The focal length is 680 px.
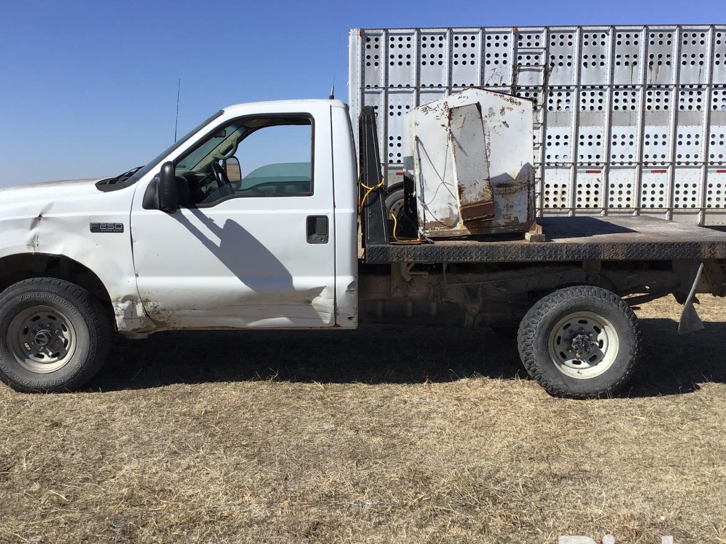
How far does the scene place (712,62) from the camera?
1189 centimetres

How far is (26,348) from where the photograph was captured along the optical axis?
16.4 feet

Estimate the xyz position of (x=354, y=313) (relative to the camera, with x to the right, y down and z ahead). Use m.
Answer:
(-0.06, 0.30, 5.00)

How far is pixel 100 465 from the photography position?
3.82 m

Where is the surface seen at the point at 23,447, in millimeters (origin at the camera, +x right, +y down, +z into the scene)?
(-2061, 1066, 4057)

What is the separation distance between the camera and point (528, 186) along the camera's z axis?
16.2 ft

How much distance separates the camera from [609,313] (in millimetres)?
4987

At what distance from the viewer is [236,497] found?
3468mm

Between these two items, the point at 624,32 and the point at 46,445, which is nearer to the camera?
the point at 46,445

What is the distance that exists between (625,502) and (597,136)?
376 inches

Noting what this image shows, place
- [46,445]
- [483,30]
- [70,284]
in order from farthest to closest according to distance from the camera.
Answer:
[483,30] > [70,284] > [46,445]

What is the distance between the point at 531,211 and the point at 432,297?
98cm

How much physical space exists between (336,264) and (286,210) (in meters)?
0.52

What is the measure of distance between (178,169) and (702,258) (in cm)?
380

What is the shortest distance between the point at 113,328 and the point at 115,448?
1529 millimetres

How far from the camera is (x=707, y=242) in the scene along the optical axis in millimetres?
4972

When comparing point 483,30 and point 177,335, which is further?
point 483,30

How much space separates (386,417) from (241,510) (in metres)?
1.52

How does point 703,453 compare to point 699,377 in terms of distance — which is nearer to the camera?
point 703,453

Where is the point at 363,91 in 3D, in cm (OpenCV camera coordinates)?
(1, -301, 1136)

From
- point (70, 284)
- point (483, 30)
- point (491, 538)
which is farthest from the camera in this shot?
point (483, 30)

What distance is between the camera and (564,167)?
472 inches

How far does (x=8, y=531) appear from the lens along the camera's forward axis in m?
3.10
